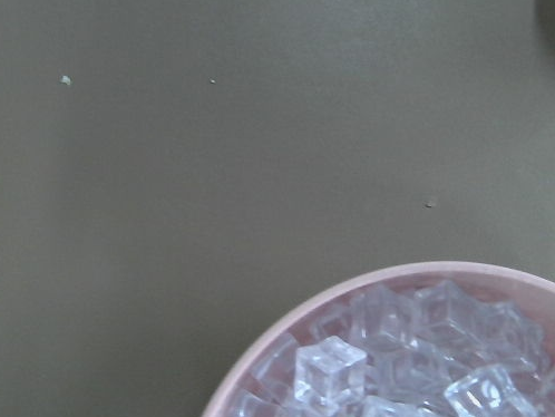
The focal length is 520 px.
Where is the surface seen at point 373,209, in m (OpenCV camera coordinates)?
(0.054, 0.000, 0.293)

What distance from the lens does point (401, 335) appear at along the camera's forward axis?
0.713 feet

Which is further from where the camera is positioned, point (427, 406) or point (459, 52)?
point (459, 52)

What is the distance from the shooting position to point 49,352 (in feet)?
0.913

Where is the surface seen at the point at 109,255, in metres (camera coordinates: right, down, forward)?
(-0.093, 0.026, 0.284)

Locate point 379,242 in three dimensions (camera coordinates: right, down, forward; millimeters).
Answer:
(57, 19, 292)

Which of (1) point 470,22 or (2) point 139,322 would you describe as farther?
(1) point 470,22

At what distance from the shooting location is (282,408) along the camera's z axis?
0.711 feet

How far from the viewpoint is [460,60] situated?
11.86 inches

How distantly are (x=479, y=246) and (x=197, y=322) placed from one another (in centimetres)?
16.2

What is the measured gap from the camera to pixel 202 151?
290 millimetres

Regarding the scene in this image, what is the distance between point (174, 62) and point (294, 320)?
0.176m

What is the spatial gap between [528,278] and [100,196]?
0.214 m

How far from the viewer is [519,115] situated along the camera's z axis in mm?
301

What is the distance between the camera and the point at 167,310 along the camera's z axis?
283 millimetres

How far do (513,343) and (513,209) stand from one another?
104 millimetres

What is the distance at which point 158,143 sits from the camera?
289 mm

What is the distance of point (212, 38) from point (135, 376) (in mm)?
194

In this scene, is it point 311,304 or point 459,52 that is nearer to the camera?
point 311,304

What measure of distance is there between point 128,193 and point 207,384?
0.113m

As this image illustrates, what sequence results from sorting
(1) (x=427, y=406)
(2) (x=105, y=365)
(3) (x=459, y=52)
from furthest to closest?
(3) (x=459, y=52)
(2) (x=105, y=365)
(1) (x=427, y=406)

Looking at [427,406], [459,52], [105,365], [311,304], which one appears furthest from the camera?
[459,52]

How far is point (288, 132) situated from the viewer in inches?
11.55
